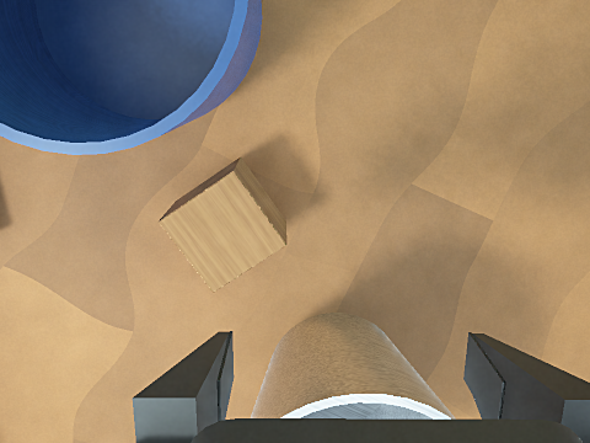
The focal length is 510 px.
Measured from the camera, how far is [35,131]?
0.430 ft

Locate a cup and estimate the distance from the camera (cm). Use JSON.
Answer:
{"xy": [343, 374], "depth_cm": 16.2}

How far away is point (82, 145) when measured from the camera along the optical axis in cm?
12.7

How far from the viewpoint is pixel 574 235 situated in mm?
221

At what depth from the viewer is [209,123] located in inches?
8.04

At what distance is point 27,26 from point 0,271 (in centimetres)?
10.2

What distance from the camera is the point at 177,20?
0.190 meters

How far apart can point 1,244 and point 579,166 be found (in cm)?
24.4

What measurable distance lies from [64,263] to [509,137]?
0.635 ft

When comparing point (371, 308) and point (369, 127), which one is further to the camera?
point (371, 308)

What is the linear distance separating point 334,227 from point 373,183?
0.024 meters

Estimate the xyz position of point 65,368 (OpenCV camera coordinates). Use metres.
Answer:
(-0.103, 0.066, 0.232)

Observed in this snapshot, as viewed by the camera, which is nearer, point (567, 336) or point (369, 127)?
point (369, 127)

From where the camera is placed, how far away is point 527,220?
219 mm

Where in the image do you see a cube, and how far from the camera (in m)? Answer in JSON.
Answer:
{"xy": [225, 225], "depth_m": 0.181}

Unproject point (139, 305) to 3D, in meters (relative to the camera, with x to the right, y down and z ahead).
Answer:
(-0.068, 0.037, 0.224)

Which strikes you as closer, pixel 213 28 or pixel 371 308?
pixel 213 28

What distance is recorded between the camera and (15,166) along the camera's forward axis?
207 millimetres

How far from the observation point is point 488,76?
7.95 inches
